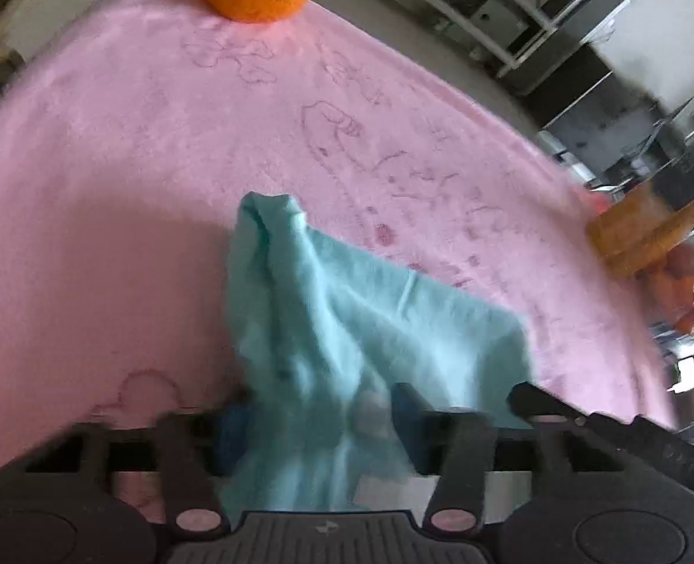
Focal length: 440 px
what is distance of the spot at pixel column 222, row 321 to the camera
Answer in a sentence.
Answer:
Measured from the camera, the spot at pixel column 222, row 321 is 0.163 meters away.
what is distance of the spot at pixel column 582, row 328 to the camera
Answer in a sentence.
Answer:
Measured from the camera, the spot at pixel column 582, row 328 is 0.351 meters away.
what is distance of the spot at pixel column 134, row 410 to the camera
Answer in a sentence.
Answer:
Measured from the camera, the spot at pixel column 134, row 410 is 0.128 meters away.
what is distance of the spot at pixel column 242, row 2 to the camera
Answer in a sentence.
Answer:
Measured from the camera, the spot at pixel column 242, row 2 is 0.254 meters away.
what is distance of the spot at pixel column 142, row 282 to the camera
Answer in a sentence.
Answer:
Measured from the camera, the spot at pixel column 142, row 282 is 0.151 meters away.
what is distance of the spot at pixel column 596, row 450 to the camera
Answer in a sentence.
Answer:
Measured from the camera, the spot at pixel column 596, row 450 is 0.078 meters away.
